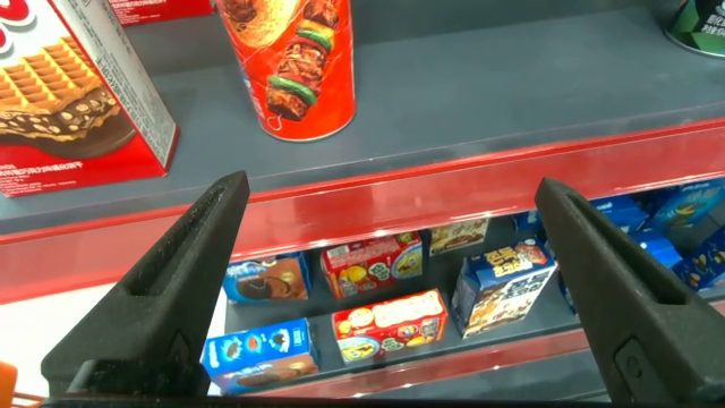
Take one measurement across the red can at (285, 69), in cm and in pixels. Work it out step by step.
Real span ~ 6.2 cm
Edge pixels: (243, 71), (353, 67)
Span in the image = sqrt((353 - 243)**2 + (71 - 67)**2) = 110 px
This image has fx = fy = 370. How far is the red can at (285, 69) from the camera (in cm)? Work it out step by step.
Distance = focal length * real span / span in the image = 370 * 6.2 / 110 = 20.9 cm
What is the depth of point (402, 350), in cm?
52.7
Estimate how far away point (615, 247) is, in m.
0.093
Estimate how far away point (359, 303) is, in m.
0.586
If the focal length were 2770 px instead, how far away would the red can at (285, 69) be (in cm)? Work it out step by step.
Distance = focal length * real span / span in the image = 2770 * 6.2 / 110 = 156.1 cm
